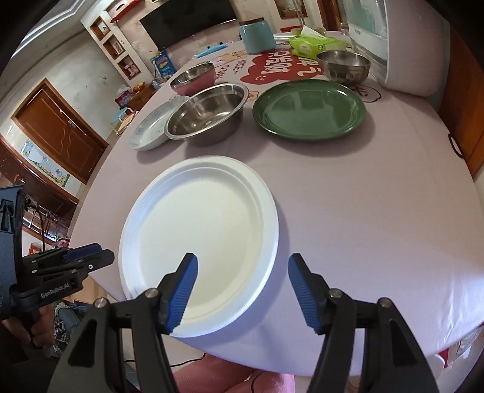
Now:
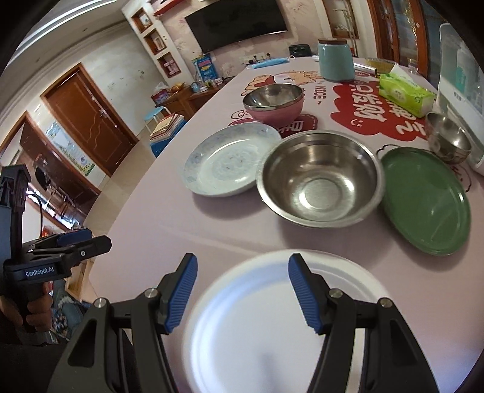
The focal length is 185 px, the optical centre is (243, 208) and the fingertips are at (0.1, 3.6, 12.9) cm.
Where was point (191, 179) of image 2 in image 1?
[136, 145]
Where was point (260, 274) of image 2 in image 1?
[168, 179]
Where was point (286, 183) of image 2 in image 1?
[190, 127]
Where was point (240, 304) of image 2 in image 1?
[157, 206]
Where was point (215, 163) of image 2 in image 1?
[152, 131]
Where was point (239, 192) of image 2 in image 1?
[164, 141]
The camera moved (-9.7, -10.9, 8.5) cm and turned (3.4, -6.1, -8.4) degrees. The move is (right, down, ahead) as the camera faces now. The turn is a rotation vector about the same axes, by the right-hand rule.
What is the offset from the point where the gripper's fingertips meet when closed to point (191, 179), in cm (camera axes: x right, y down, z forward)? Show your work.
In image 1: (136, 145)
Lens distortion: too large to triangulate
Depth ≈ 31.5 cm
Right of the camera ≈ -9.0 cm
Down from the camera ≈ -5.1 cm
From the fingertips = (right, down, depth) − fingertips = (-9.0, -5.1, 31.5) − (0.1, 3.6, 12.9) = (-9.1, -8.7, 18.6) cm
Between the fingers? no
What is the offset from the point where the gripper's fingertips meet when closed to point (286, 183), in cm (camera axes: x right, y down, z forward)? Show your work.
In image 1: (190, 127)
Lens distortion: too large to triangulate
Depth ≈ 24.3 cm
Right of the camera ≈ 5.8 cm
Down from the camera ≈ -3.4 cm
From the fingertips = (right, down, depth) − fingertips = (5.8, -3.4, 24.3) − (0.1, 3.6, 12.9) = (5.7, -7.0, 11.4) cm
Between the fingers? no
